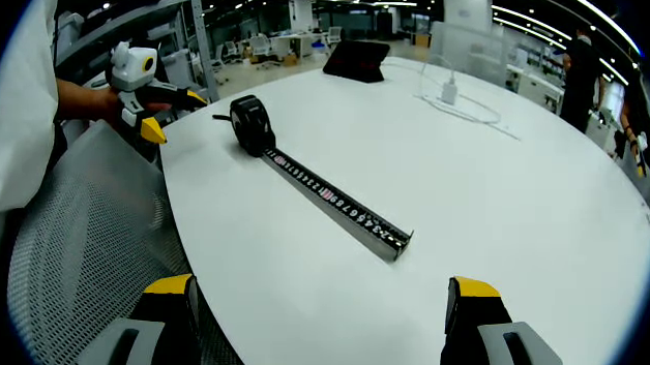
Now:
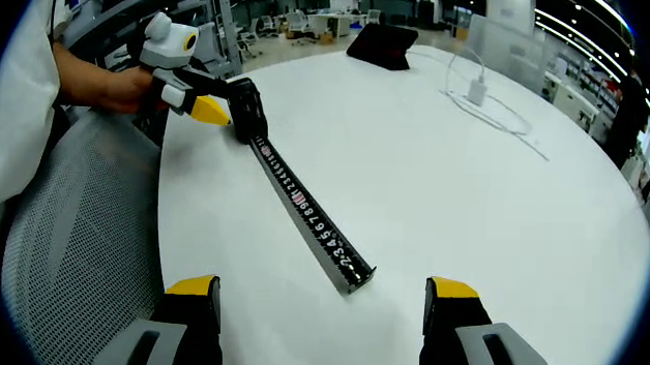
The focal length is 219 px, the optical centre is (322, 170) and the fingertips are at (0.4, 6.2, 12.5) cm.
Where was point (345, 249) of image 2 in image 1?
[381, 226]
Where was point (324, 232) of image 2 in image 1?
[359, 216]
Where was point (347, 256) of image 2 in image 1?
[385, 231]
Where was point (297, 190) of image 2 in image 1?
[323, 188]
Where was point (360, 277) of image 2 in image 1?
[401, 244]
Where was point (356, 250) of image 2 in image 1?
[392, 224]
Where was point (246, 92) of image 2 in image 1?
[254, 108]
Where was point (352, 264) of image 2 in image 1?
[391, 236]
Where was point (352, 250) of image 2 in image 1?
[388, 225]
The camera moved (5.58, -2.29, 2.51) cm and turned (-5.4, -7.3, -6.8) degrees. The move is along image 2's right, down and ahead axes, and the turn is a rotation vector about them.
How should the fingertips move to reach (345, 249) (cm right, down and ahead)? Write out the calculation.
Match in image 1: (381, 226)
Lens distortion: small
With the camera's turn undone = (381, 226) rotated by (5.4, 7.3, 6.8) degrees = (404, 215)
Parallax in x = 404 - 345 = 59 px
Pixels from centre = 404 - 322 = 82 px
Depth = (focal length * move right - pixels from centre * move ahead) / parallax = (219 * 5.58 - 82 * 2.51) / 59 = (1222.02 - 205.82) / 59 = 1016.2 / 59 = 17.2 cm
Right of the camera ≈ 1.8 cm
Down from the camera ≈ 6.5 cm
Offset = (right, down, depth) - fingertips = (1.8, 6.5, 17.2) - (0.4, 6.2, 12.5) = (1.4, 0.3, 4.7) cm
If I closed now, would that point be between the fingertips? no
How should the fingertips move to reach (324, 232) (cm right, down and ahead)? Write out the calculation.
Match in image 1: (359, 216)
Lens distortion: small
With the camera's turn undone = (359, 216) rotated by (5.4, 7.3, 6.8) degrees = (383, 202)
Parallax in x = 383 - 324 = 59 px
Pixels from centre = 383 - 322 = 61 px
Depth = (focal length * move right - pixels from centre * move ahead) / parallax = (219 * 5.58 - 61 * 2.51) / 59 = (1222.02 - 153.11) / 59 = 1068.91 / 59 = 18.1 cm
Right of the camera = (x - centre x) * depth / focal length = (324 - 322) * 18.1 / 219 = 0.2 cm
Down from the camera = (y - centre y) * depth / focal length = (232 - 170) * 18.1 / 219 = 5.1 cm
Offset = (right, down, depth) - fingertips = (0.2, 5.1, 18.1) - (0.4, 6.2, 12.5) = (-0.2, -1.1, 5.6) cm
If I closed now, would that point be between the fingertips? no
